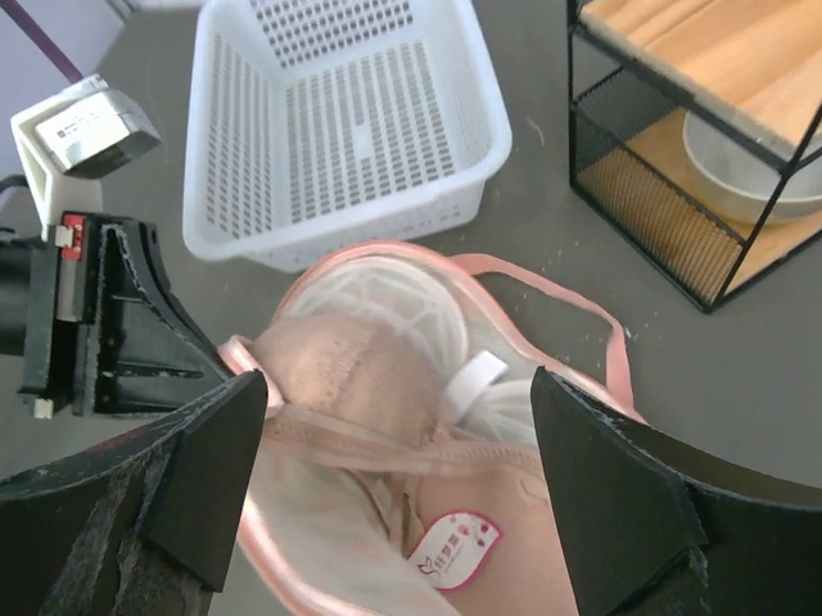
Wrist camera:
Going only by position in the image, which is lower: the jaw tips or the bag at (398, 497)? The bag at (398, 497).
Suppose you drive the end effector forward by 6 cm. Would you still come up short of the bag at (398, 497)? No.
